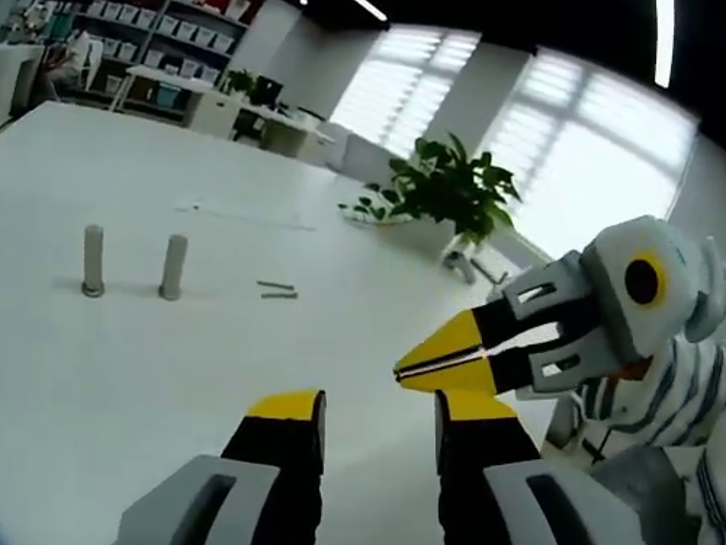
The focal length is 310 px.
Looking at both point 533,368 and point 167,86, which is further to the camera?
point 167,86

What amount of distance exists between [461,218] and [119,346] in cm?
80.5

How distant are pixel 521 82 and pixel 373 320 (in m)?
2.883

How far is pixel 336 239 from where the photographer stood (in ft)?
2.090

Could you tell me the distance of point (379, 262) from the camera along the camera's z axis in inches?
25.55

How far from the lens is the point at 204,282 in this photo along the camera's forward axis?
0.317 metres

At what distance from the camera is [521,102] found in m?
2.193

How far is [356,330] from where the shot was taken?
0.397m

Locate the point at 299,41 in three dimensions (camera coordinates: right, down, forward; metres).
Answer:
(-1.178, -4.073, 4.257)

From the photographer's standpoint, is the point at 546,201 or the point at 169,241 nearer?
the point at 169,241

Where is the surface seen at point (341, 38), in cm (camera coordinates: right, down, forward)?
(-40.0, -392.0, 408.3)

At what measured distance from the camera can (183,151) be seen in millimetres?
624

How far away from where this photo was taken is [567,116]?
6.309 ft

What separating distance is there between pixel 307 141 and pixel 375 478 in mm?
3200

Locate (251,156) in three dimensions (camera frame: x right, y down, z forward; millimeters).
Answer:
(-359, -367, 890)

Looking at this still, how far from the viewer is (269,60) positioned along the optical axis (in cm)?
412.6

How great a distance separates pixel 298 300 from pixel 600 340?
1.096 ft

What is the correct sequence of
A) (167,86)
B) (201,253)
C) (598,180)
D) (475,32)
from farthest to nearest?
(167,86) → (475,32) → (598,180) → (201,253)

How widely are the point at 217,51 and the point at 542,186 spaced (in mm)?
4765

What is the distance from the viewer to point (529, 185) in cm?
218.8

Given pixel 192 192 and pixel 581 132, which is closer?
pixel 192 192

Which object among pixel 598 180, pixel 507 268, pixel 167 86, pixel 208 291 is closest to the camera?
pixel 208 291

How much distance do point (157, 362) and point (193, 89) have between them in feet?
9.519
